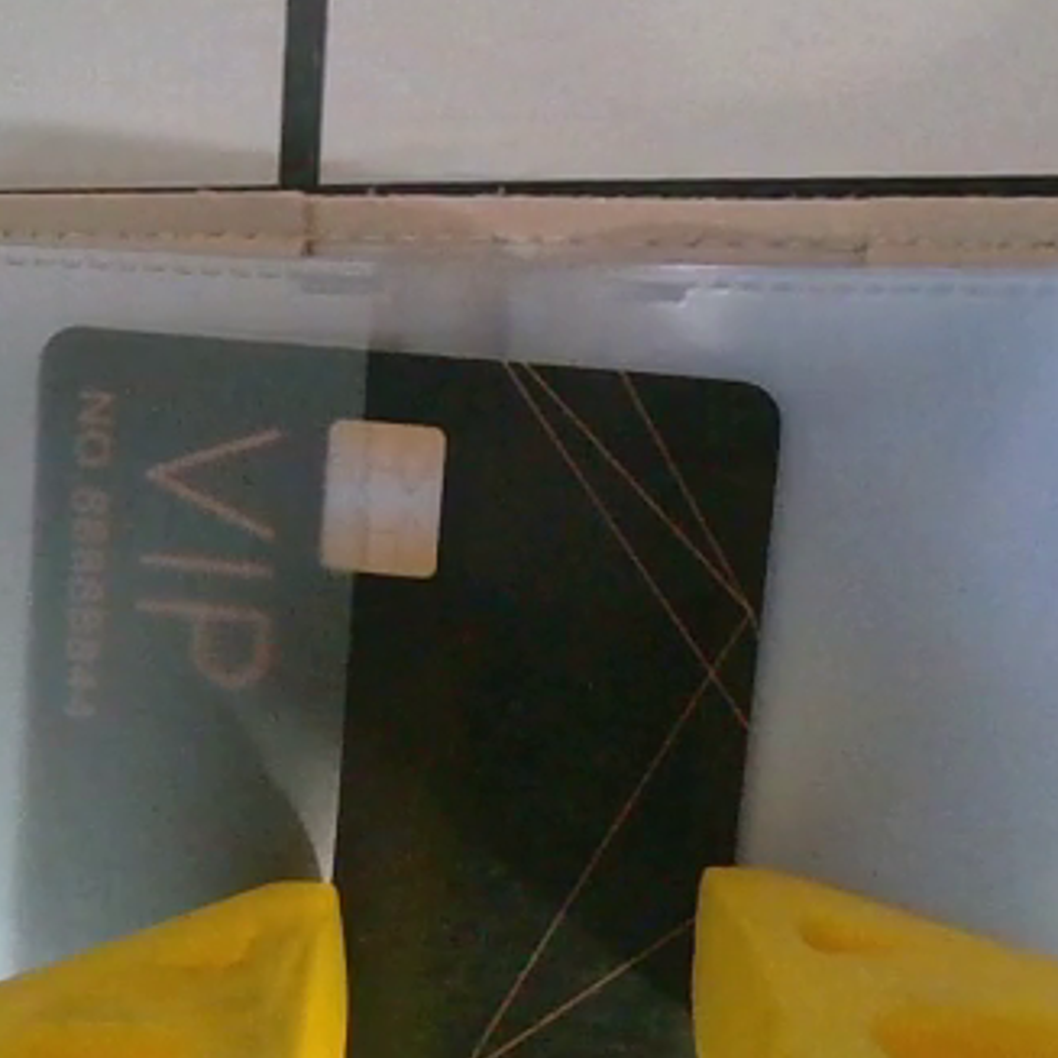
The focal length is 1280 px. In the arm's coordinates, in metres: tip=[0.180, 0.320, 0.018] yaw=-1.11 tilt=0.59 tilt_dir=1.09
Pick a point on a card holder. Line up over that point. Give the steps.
Card holder: pixel (40, 208)
Going straight down, the gripper lands at: (516, 947)
Gap right in the picture ≈ -0.046 m
Gap up in the picture ≈ 0.060 m
Picture right, in the arm's axes = (cos(yaw), sin(yaw)) = (cos(-1.11), sin(-1.11)) = (0.445, -0.896)
Picture up, in the arm's axes = (-sin(yaw), cos(yaw)) = (0.896, 0.445)
Move = gap right × picture right + gap up × picture up = -0.046 × (0.445, -0.896) + 0.060 × (0.896, 0.445) = (0.033, 0.068) m
Target = tip + move = (0.180, 0.320) + (0.033, 0.068) = (0.213, 0.388) m
Distance to move = √(0.033² + 0.068²) = 0.076 m
Lined up before moving (within 0.02 m)? 0.076 ≥ 0.02, so no
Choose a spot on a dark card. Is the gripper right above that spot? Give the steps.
Dark card: pixel (551, 658)
Going straight down, the gripper lands at: (516, 947)
Gap right in the picture ≈ 0.004 m
Gap up in the picture ≈ 0.021 m
Picture right, in the arm's axes = (cos(yaw), sin(yaw)) = (cos(-1.11), sin(-1.11)) = (0.445, -0.896)
Picture up, in the arm's axes = (-sin(yaw), cos(yaw)) = (0.896, 0.445)
Move = gap right × picture right + gap up × picture up = 0.004 × (0.445, -0.896) + 0.021 × (0.896, 0.445) = (0.021, 0.006) m
Target = tip + move = (0.180, 0.320) + (0.021, 0.006) = (0.201, 0.326) m
Distance to move = √(0.021² + 0.006²) = 0.022 m
Lined up (within 0.02 m)? 0.022 ≥ 0.02, so no
